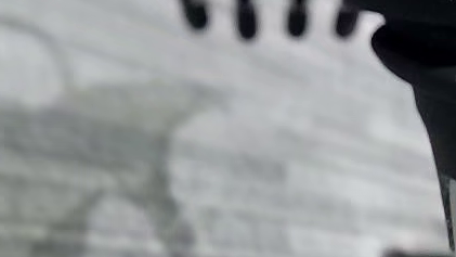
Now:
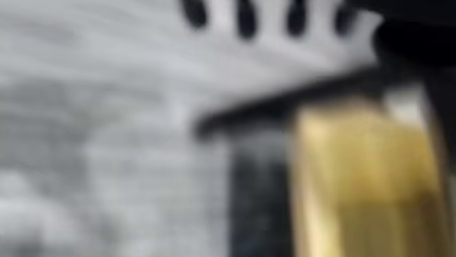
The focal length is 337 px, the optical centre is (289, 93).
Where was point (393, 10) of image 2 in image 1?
on the gripper
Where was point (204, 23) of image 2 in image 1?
on the gripper
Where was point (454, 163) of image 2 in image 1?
on the gripper
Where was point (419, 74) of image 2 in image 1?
on the gripper
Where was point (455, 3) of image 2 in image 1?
on the gripper
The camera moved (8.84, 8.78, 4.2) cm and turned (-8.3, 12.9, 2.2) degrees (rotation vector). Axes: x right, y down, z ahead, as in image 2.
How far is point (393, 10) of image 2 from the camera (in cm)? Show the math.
Same point in image 1: it moves with the camera, so can't triangulate
Depth by eye ≈ 7.5 cm
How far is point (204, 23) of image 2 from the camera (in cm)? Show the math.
Same point in image 1: it moves with the camera, so can't triangulate
Depth by eye ≈ 16.3 cm
